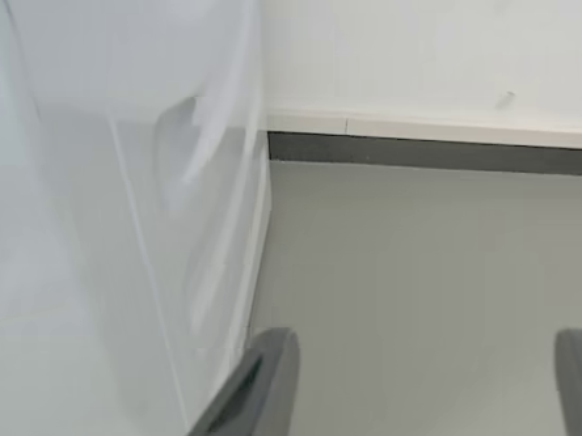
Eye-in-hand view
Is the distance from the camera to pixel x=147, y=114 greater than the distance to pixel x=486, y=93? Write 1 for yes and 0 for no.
0
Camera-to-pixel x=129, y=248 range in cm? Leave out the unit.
32.5
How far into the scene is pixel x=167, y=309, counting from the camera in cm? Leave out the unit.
38.8
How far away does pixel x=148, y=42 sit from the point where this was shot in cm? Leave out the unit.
36.0
